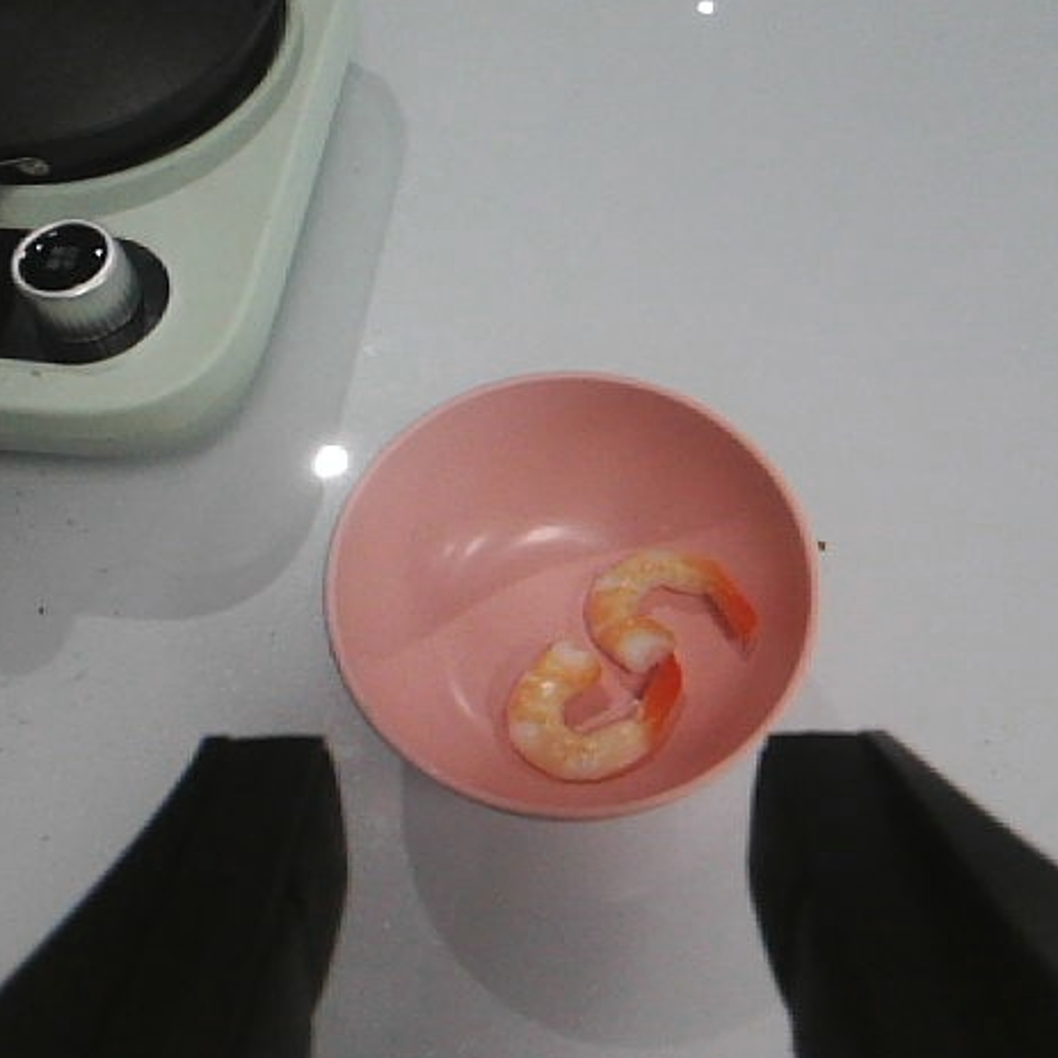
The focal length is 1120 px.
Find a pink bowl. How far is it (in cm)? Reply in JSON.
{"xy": [474, 535], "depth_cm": 35.4}
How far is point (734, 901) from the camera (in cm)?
32.0
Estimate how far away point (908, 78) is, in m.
0.48
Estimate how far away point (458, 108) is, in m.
0.48
